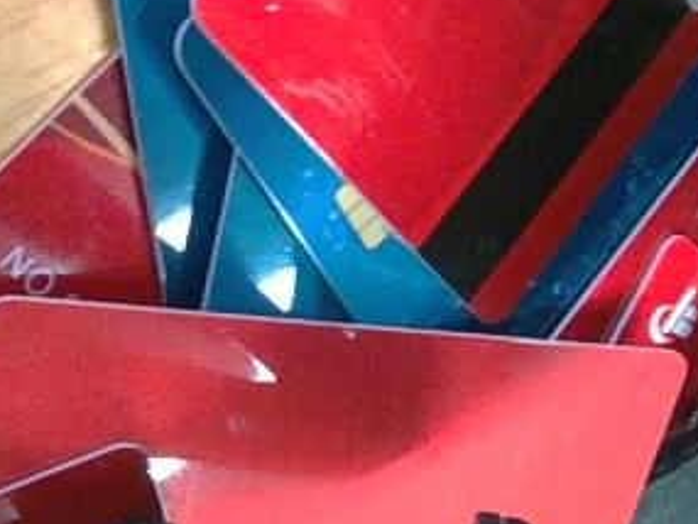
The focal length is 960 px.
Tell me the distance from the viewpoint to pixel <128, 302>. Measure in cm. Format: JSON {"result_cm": 9.0}
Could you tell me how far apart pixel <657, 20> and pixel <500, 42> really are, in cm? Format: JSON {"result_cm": 2.4}
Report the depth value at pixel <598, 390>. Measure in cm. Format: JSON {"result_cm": 11.7}
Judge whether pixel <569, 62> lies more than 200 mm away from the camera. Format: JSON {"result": false}
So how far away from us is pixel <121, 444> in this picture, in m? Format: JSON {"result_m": 0.090}
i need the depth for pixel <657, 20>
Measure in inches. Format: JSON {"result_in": 4.3}
